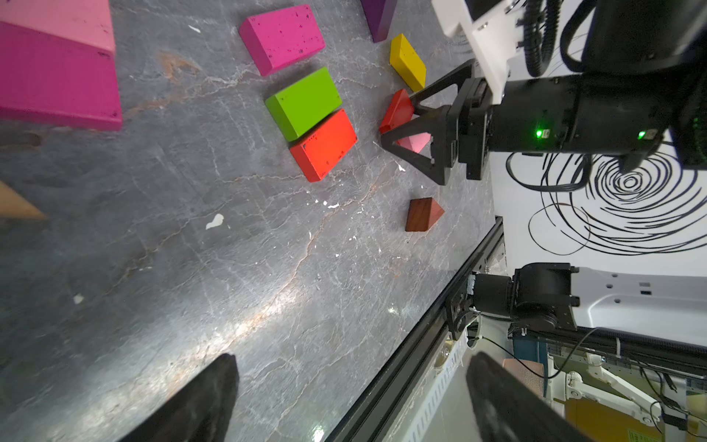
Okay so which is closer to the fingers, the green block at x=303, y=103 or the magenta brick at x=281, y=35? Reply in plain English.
Given the green block at x=303, y=103 and the magenta brick at x=281, y=35, the closer one to the gripper is the green block.
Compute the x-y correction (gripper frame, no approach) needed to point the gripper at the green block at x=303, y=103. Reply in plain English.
In gripper coordinates, pointing the fingers straight at the green block at x=303, y=103 calls for a shift of 0.035 m to the left and 0.080 m up.
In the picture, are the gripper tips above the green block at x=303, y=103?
No.
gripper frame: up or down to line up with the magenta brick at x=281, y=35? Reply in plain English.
In the gripper's own frame, the vertical direction toward the magenta brick at x=281, y=35 is up.
